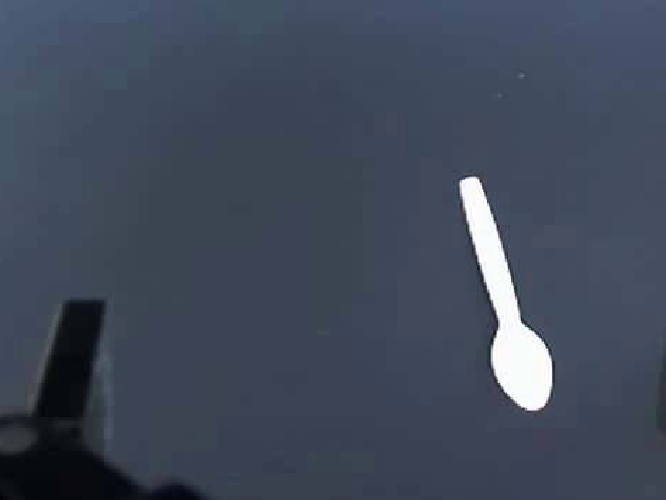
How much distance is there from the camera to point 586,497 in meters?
0.68

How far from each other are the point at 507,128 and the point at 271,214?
5.49 inches

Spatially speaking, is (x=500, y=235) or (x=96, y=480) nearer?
(x=96, y=480)

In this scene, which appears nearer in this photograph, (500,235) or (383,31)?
(383,31)

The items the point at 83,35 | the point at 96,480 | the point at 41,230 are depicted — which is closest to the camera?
the point at 96,480

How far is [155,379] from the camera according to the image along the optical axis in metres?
0.62

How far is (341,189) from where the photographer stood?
59.1 cm

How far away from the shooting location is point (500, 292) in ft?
2.05

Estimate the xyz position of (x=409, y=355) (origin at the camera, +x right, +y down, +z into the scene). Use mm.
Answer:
(44, 63, 633)

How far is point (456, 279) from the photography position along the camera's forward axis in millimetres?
619

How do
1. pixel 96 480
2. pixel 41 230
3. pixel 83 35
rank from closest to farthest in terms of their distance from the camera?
pixel 96 480
pixel 83 35
pixel 41 230

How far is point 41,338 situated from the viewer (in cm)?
60.2

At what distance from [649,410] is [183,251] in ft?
0.99

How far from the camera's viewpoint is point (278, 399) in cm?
63.4

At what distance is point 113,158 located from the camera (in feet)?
1.86

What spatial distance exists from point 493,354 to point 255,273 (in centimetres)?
15.2

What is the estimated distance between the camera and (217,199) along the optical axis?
58.4 centimetres

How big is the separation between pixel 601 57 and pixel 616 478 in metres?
0.27

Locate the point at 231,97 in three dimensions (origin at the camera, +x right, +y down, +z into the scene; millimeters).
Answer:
(-56, -84, 564)

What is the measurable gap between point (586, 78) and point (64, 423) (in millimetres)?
504

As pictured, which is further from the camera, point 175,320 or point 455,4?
point 175,320

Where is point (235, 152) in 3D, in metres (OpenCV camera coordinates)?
(-0.055, -0.055, 0.575)

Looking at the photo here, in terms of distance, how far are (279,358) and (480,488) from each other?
0.16 metres
